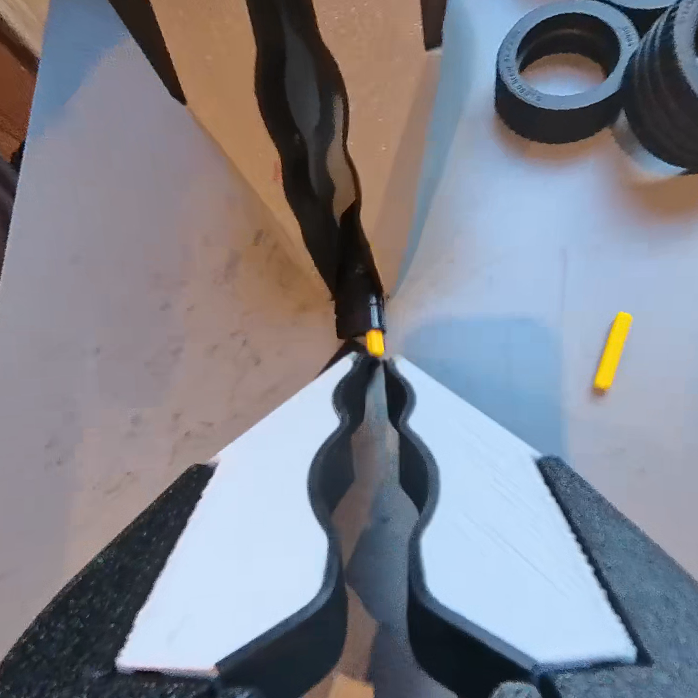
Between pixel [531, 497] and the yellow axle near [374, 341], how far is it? approximately 3.3 inches
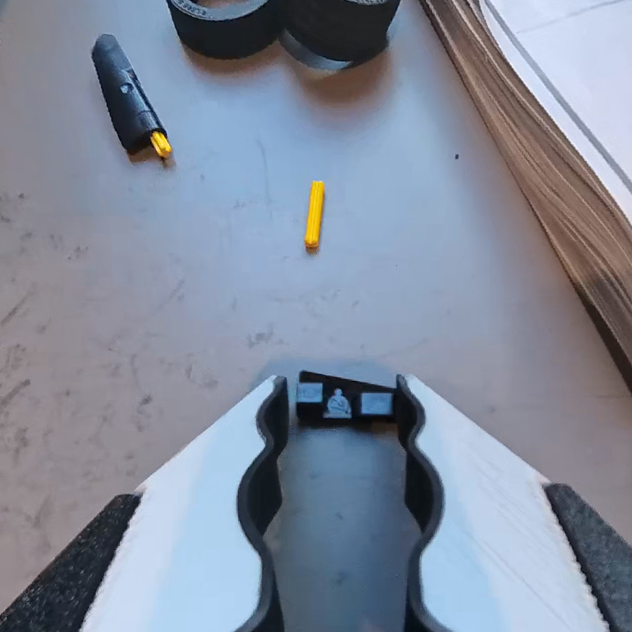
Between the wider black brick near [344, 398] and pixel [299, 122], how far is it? approximately 4.2 inches
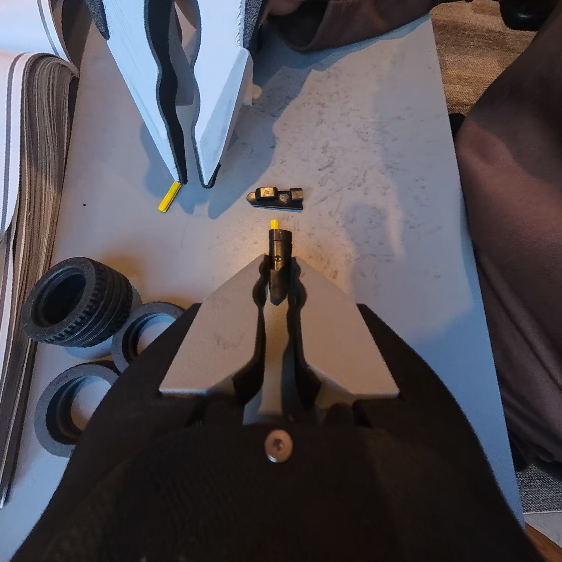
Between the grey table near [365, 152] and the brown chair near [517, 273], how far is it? approximately 5.2 inches
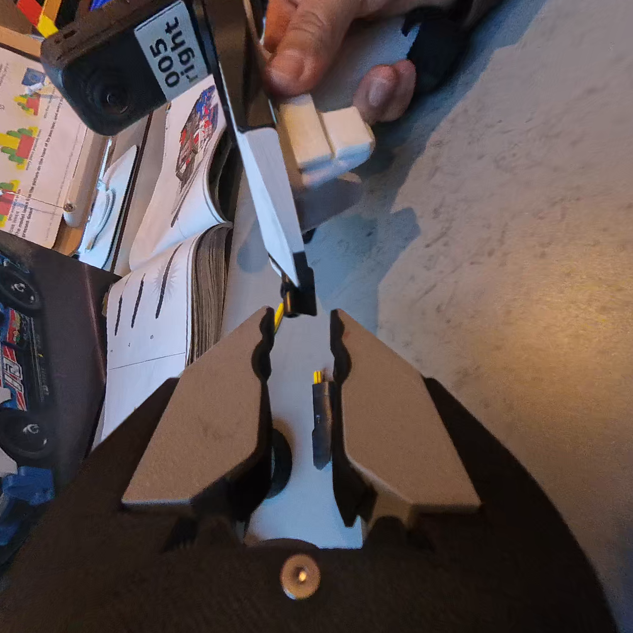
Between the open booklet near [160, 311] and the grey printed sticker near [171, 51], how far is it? approximately 7.2 inches
